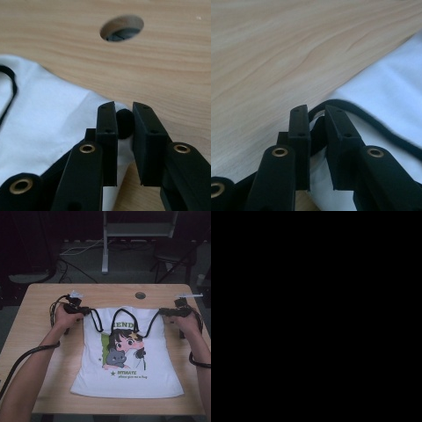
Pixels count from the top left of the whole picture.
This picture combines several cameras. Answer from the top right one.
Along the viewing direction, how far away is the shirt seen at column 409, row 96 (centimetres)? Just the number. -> 15.0
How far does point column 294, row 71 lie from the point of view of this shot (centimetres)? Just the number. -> 15.4
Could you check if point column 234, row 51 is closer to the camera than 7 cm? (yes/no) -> no
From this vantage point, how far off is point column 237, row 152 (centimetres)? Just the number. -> 10.9
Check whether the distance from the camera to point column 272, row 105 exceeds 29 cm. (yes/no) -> no
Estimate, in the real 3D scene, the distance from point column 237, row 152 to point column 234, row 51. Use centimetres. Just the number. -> 9.1
